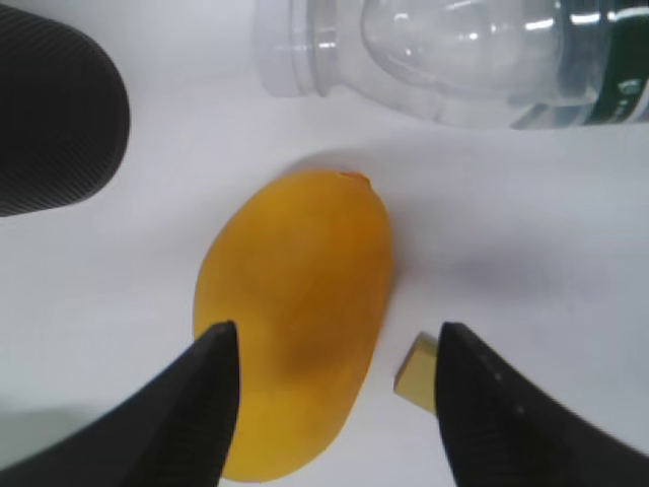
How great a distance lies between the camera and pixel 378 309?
168 mm

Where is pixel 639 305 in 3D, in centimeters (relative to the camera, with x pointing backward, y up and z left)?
(-18.1, -2.9, -11.3)

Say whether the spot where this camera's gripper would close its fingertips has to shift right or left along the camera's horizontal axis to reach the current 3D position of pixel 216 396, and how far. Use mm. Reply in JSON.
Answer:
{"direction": "left", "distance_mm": 24}

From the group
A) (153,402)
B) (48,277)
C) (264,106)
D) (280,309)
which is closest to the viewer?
(153,402)

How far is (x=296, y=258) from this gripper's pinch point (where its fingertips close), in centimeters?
3.7

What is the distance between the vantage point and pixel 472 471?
0.311 feet

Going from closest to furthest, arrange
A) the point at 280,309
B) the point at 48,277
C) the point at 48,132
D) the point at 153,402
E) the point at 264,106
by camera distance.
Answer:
the point at 153,402 < the point at 280,309 < the point at 48,132 < the point at 264,106 < the point at 48,277

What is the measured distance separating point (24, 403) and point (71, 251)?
8.2 cm

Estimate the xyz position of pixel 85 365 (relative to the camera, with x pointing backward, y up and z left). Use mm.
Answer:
(-229, -64, 109)

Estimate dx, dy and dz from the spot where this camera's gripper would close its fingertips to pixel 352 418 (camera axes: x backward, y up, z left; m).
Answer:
(-0.088, -0.049, -0.009)

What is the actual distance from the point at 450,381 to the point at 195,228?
0.134m

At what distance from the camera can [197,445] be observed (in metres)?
0.090

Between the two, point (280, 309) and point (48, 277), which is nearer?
point (280, 309)

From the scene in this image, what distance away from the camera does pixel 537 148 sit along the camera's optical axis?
0.587ft

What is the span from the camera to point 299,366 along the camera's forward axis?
15.3 centimetres

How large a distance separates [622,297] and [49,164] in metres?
0.209

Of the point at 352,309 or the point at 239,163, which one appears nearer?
the point at 352,309

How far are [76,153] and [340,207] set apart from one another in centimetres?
10.5

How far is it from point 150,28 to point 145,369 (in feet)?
0.474

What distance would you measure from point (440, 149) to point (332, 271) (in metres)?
0.068

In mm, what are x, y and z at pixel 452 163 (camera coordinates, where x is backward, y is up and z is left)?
(-185, 23, -47)

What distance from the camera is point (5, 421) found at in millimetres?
243

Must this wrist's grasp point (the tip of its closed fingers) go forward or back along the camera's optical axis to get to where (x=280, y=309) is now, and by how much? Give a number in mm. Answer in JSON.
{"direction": "forward", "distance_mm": 28}

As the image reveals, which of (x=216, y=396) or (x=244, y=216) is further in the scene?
(x=244, y=216)

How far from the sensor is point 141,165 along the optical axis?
0.209 m

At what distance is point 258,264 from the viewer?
0.151m

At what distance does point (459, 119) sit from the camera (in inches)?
6.08
